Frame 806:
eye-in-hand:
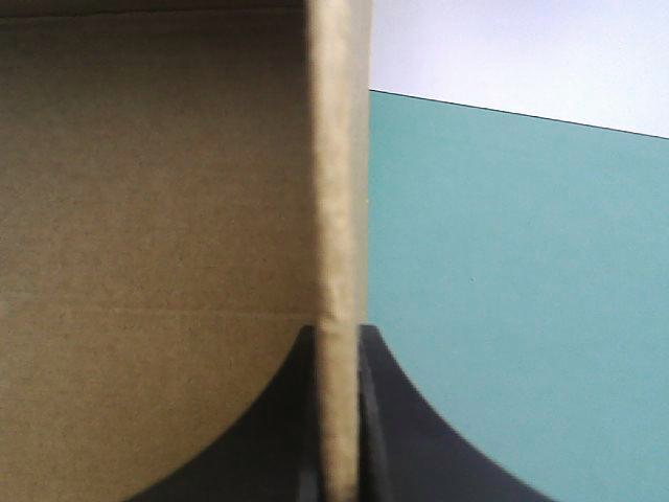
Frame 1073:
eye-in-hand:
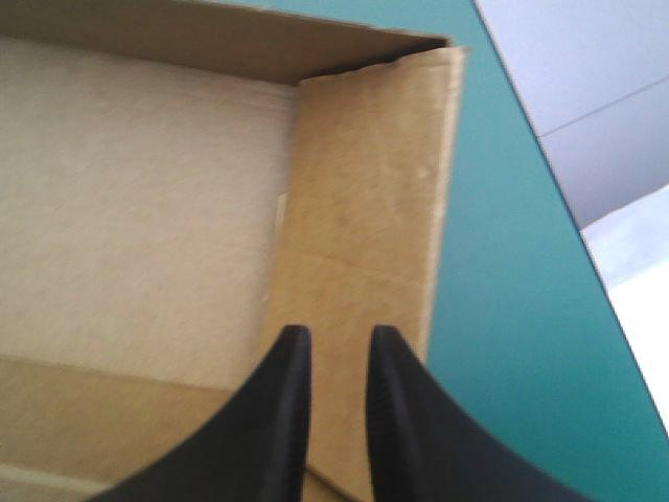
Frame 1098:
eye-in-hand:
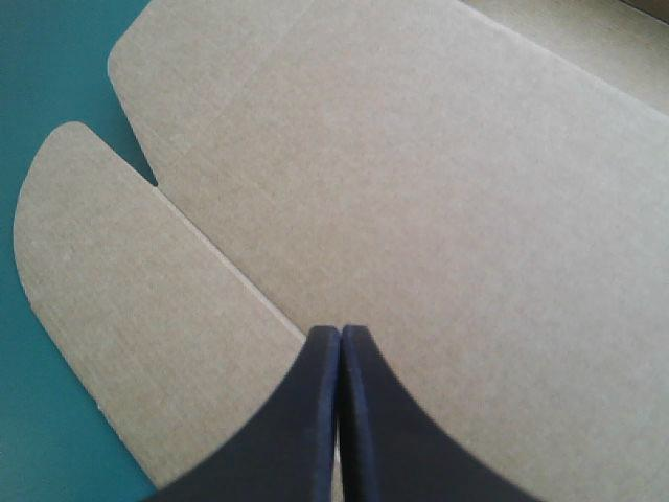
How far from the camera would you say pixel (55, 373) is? 27.8 cm.
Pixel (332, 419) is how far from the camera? 8.6 cm.
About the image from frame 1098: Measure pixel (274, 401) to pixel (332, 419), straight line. 1.0 cm.
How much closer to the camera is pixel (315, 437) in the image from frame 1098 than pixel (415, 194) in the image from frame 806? 46.6 cm.
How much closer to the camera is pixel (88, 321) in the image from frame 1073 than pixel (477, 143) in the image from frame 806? 26.6 cm.
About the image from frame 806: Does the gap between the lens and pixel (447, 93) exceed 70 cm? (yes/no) No.
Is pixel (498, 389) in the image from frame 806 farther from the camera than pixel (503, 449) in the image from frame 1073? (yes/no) Yes.
